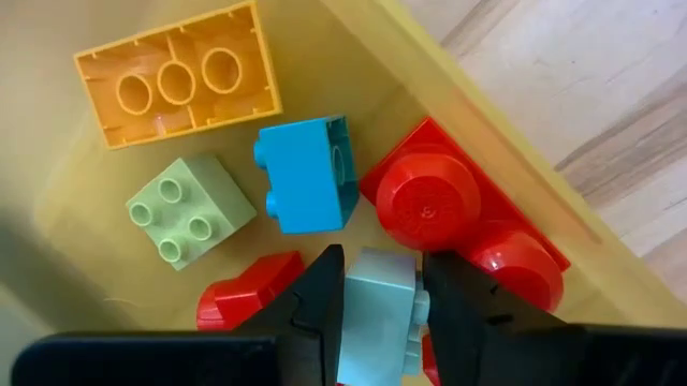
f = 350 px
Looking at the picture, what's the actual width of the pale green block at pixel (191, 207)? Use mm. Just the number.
35
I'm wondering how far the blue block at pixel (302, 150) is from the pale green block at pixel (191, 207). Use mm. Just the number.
51
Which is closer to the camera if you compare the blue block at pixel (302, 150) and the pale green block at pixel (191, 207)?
blue block
